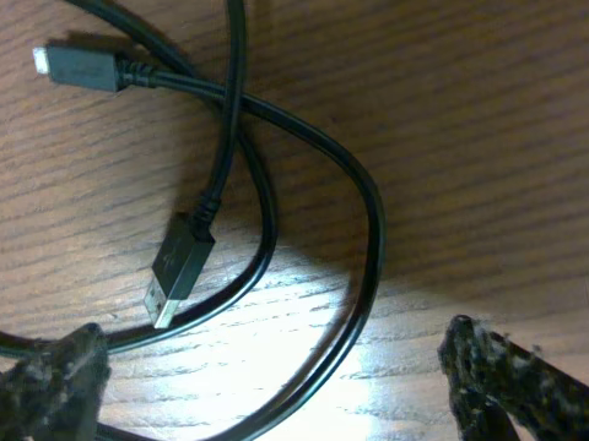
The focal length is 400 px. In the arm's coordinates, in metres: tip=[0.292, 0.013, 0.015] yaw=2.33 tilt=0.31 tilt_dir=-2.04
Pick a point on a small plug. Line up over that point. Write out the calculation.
Small plug: at (187, 246)
Going straight down, the gripper lands at: (276, 318)
Error right in the picture: about -0.023 m
Error up in the picture: about 0.025 m
Picture right, in the arm's axes = (cos(yaw), sin(yaw)) = (cos(2.33), sin(2.33)) = (-0.688, 0.725)
Picture up, in the arm's axes = (-sin(yaw), cos(yaw)) = (-0.725, -0.688)
Move = error right * picture right + error up * picture up = -0.023 * (-0.688, 0.725) + 0.025 * (-0.725, -0.688) = (-0.002, -0.034) m
Target = tip + move = (0.292, 0.013) + (-0.002, -0.034) = (0.290, -0.021) m
Distance to move = sqrt((-0.002)^2 + (-0.034)^2) = 0.034 m
Lined up before the move (within 0.02 m)? 0.034 >= 0.02, so no
